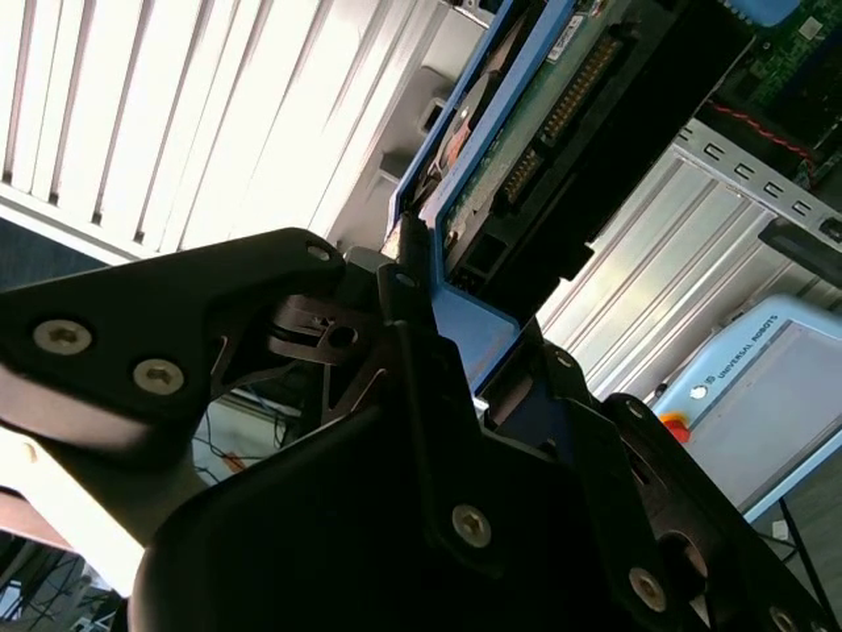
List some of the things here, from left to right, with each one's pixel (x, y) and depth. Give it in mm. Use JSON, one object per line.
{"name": "green circuit board", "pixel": [508, 163], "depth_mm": 128}
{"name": "green circuit board", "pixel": [780, 50], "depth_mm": 388}

